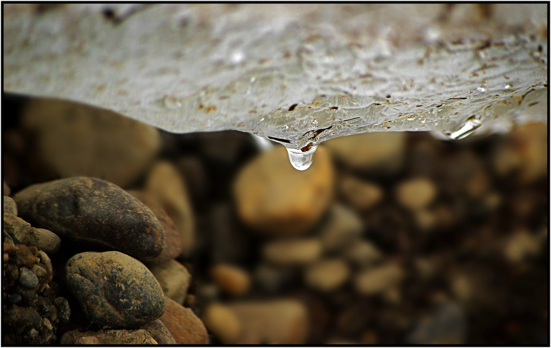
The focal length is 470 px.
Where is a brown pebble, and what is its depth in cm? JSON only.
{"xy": [231, 279], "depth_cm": 16.0}
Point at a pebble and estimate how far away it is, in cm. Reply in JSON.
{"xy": [93, 214], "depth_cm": 10.0}
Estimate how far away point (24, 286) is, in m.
0.088
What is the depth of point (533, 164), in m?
0.217
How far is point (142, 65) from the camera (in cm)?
10.6
